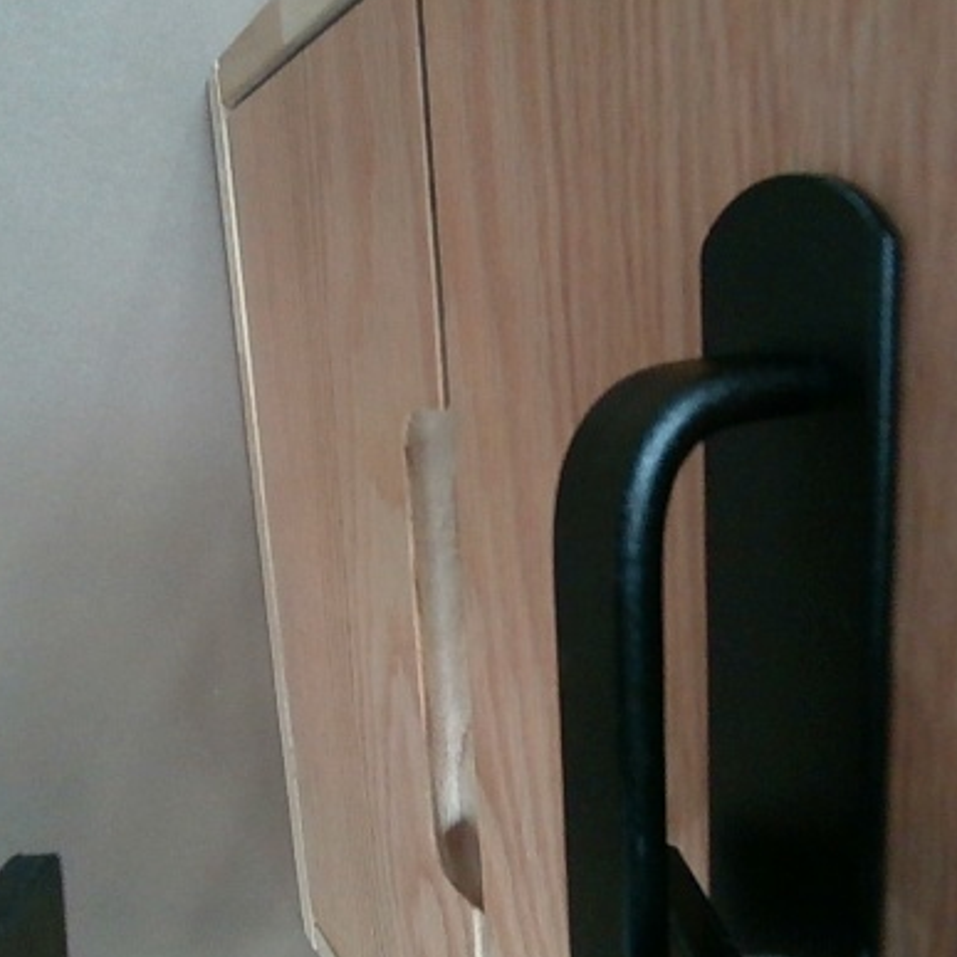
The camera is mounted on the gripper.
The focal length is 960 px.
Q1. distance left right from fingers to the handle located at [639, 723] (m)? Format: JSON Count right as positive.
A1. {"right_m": 0.038}

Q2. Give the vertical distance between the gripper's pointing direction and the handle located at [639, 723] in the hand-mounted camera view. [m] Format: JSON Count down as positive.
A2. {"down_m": -0.037}

